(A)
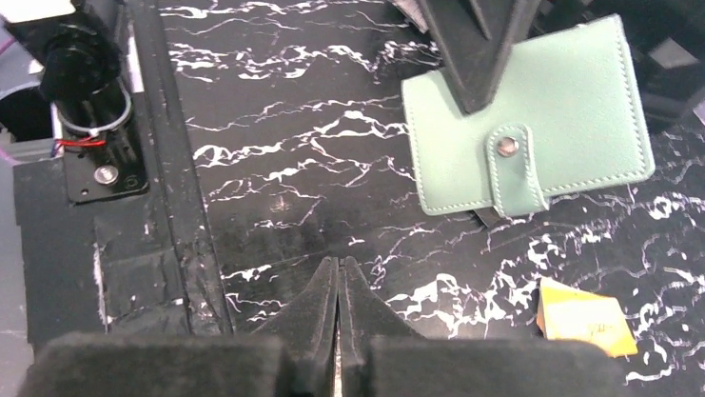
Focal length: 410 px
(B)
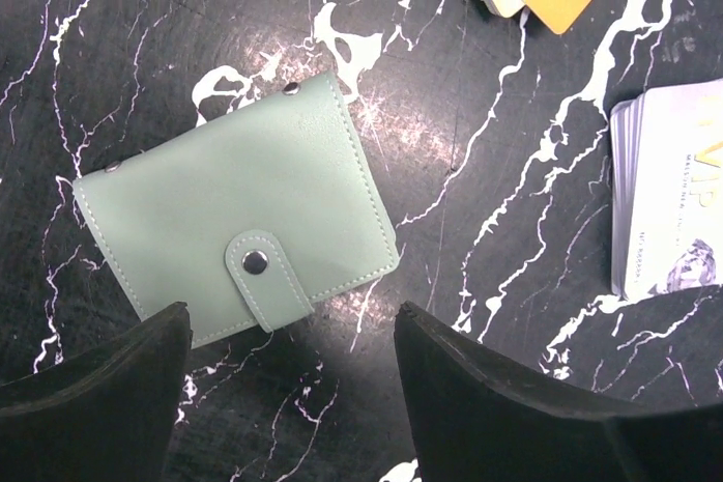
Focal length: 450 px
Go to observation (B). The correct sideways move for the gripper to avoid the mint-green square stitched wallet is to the right.
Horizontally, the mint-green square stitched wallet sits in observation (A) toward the right.
